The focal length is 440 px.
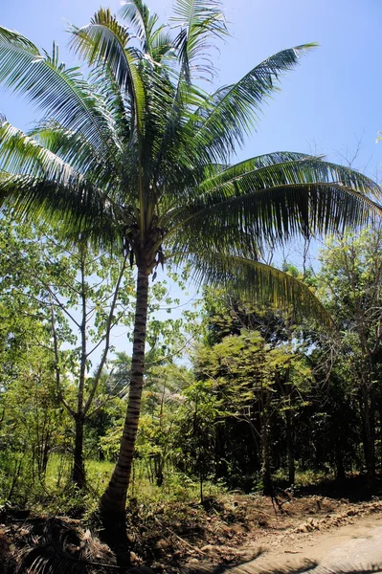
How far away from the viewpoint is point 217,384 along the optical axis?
11438mm

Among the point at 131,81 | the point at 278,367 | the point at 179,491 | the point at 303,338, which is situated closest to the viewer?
the point at 131,81

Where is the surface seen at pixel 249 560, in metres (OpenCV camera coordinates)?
(0.87, 4.06, 6.47)

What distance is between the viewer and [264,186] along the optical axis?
23.6ft

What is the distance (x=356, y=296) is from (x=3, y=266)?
9253mm

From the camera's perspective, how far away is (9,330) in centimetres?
920

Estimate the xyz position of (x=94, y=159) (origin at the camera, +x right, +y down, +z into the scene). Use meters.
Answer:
(-1.57, -2.08, 7.07)

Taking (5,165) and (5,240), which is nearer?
(5,165)

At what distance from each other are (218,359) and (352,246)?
5.10 m

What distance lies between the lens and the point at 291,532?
8047 millimetres

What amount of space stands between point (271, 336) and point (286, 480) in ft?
15.3

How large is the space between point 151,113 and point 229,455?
12.0 metres

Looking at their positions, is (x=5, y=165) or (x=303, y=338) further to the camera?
(x=303, y=338)

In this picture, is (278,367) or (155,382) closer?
(278,367)

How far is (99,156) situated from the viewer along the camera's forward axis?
23.3 ft

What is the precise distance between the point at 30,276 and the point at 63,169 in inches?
136

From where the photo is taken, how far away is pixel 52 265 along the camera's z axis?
31.4 feet

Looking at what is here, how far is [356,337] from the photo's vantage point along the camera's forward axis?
13570mm

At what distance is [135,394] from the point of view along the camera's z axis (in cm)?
694

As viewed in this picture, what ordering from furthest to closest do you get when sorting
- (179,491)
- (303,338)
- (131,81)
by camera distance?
(303,338)
(179,491)
(131,81)

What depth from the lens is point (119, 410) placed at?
10.3 metres

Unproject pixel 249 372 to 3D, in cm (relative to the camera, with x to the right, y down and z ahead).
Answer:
(165, 243, 1233)

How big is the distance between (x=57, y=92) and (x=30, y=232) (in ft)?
12.2
